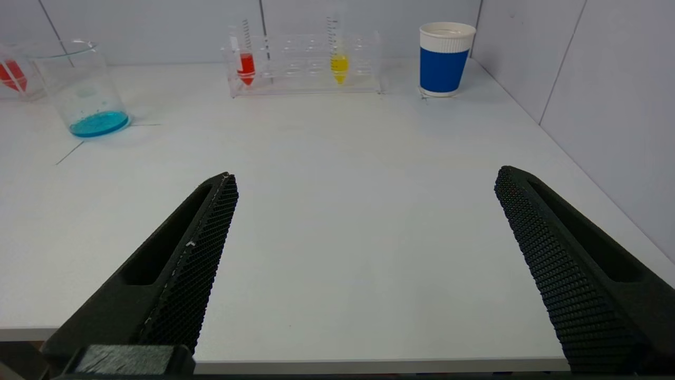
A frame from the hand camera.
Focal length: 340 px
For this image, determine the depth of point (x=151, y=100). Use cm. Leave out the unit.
53.4
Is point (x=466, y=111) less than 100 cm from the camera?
Yes.
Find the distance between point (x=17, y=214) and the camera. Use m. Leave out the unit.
0.325
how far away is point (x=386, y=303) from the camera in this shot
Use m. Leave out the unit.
0.241
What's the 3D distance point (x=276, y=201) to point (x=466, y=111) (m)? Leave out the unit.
0.303
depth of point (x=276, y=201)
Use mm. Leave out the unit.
332
